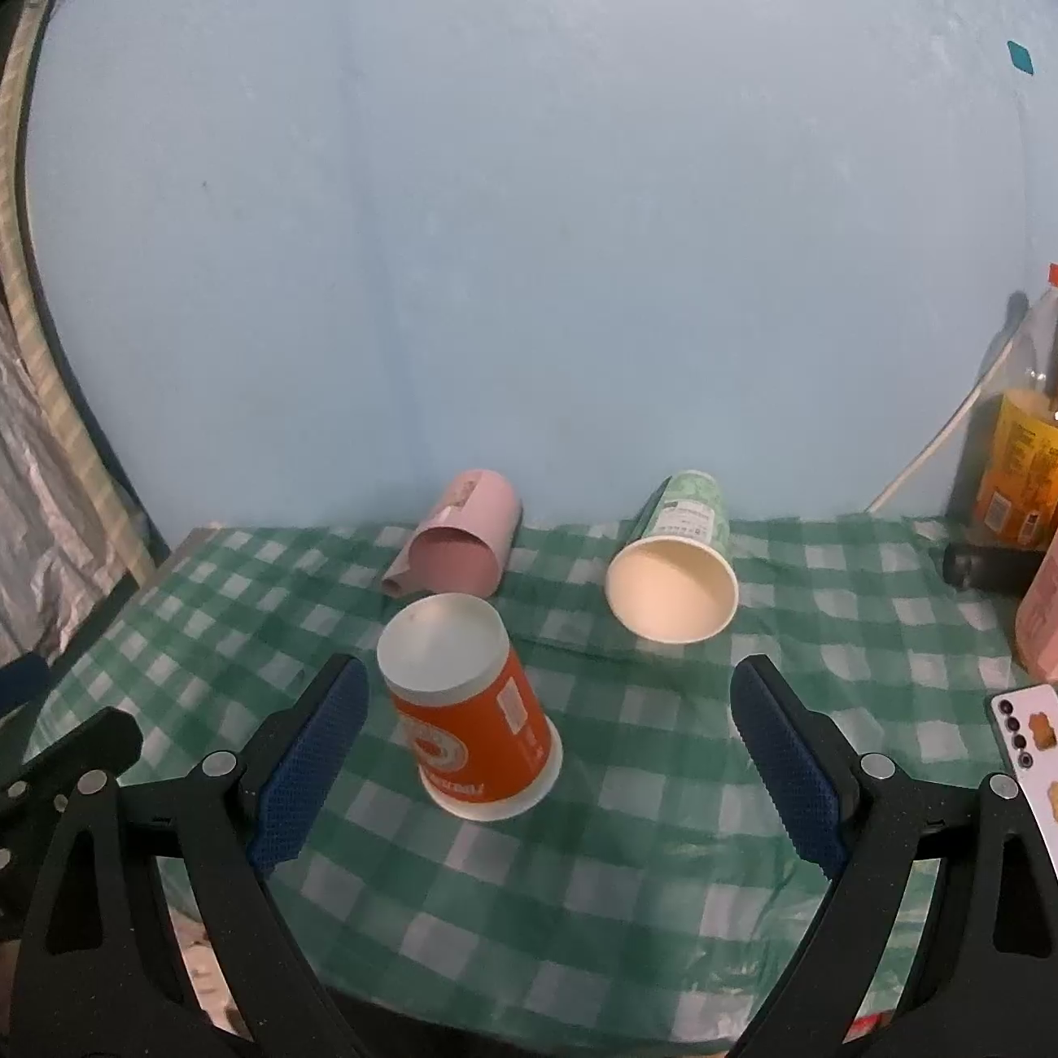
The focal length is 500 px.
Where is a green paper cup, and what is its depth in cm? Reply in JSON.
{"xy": [673, 585], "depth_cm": 37.3}
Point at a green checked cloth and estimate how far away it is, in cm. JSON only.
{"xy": [632, 916], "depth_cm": 18.8}
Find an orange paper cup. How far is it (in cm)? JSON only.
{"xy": [483, 740], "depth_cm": 21.2}
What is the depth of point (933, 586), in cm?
32.2
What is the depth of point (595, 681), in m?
0.316
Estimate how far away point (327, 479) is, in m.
0.484
